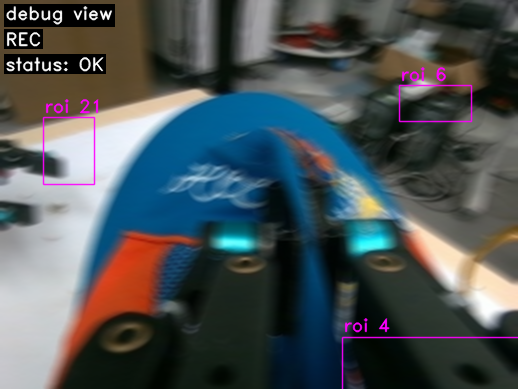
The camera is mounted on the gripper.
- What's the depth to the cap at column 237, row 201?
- 0.157 meters.
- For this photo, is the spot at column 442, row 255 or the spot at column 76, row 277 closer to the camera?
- The spot at column 76, row 277.
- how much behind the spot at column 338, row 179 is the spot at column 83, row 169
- 0.385 meters.
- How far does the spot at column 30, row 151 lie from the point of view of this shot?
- 0.403 meters.
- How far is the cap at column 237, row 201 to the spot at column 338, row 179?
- 0.045 meters.
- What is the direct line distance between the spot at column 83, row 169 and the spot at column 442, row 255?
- 0.534 meters.
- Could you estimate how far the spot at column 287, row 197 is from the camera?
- 0.103 meters.
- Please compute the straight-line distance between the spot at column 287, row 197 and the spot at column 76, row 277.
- 0.360 meters.
